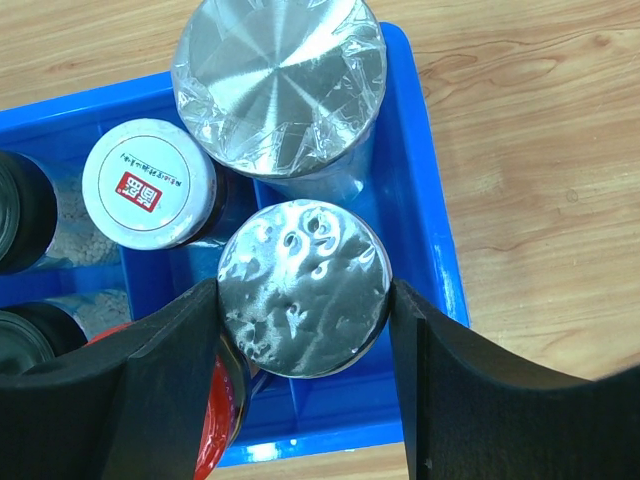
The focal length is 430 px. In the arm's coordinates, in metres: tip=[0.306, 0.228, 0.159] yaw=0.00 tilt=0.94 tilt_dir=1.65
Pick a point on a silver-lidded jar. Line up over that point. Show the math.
Silver-lidded jar: pixel (304, 267)
Spot straight below the gripper: (305, 294)
Offset right in the picture ~ 0.002 m
Offset up in the picture ~ 0.009 m
Picture right, in the arm's axes = (cos(yaw), sin(yaw)) = (cos(0.00), sin(0.00)) = (1.000, 0.000)
Picture up, in the arm's axes = (-sin(yaw), cos(yaw)) = (0.000, 1.000)
Move = offset right * picture right + offset up * picture up = 0.002 * (1.000, 0.000) + 0.009 * (0.000, 1.000) = (0.002, 0.009) m
Goal = tip + move = (0.306, 0.228) + (0.002, 0.009) = (0.308, 0.237) m
Length of the move = sqrt(0.002**2 + 0.009**2) = 0.009 m
Lined up already (within 0.02 m)? 0.009 < 0.02, so yes
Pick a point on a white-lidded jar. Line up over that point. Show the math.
White-lidded jar: pixel (154, 200)
Spot straight below the gripper: (305, 294)
Offset right in the picture ~ -0.076 m
Offset up in the picture ~ 0.039 m
Picture right, in the arm's axes = (cos(yaw), sin(yaw)) = (cos(0.00), sin(0.00)) = (1.000, 0.000)
Picture up, in the arm's axes = (-sin(yaw), cos(yaw)) = (0.000, 1.000)
Move = offset right * picture right + offset up * picture up = -0.076 * (1.000, 0.000) + 0.039 * (0.000, 1.000) = (-0.076, 0.039) m
Goal = tip + move = (0.306, 0.228) + (-0.076, 0.039) = (0.230, 0.267) m
Length of the move = sqrt((-0.076)**2 + 0.039**2) = 0.085 m
Lined up already (within 0.02 m)? 0.085 >= 0.02, so no
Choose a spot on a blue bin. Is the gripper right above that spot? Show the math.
Blue bin: pixel (331, 414)
Spot straight below the gripper: (305, 294)
Offset right in the picture ~ 0.001 m
Offset up in the picture ~ -0.067 m
Picture right, in the arm's axes = (cos(yaw), sin(yaw)) = (cos(0.00), sin(0.00)) = (1.000, 0.000)
Picture up, in the arm's axes = (-sin(yaw), cos(yaw)) = (0.000, 1.000)
Move = offset right * picture right + offset up * picture up = 0.001 * (1.000, 0.000) + (-0.067) * (0.000, 1.000) = (0.001, -0.067) m
Goal = tip + move = (0.306, 0.228) + (0.001, -0.067) = (0.307, 0.161) m
Length of the move = sqrt(0.001**2 + (-0.067)**2) = 0.067 m
Lined up (within 0.02 m)? 0.067 >= 0.02, so no
